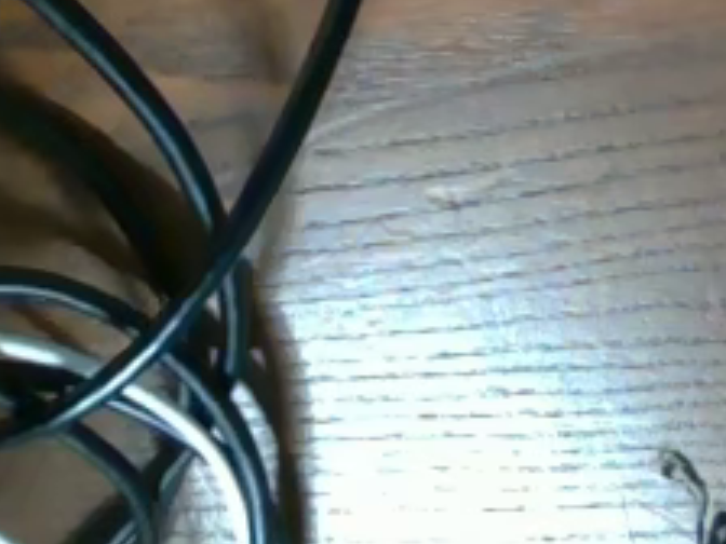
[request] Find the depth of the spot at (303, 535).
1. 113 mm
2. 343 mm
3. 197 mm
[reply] 3
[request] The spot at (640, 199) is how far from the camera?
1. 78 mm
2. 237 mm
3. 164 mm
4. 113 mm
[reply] 3
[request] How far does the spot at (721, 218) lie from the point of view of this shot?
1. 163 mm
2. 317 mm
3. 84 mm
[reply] 1
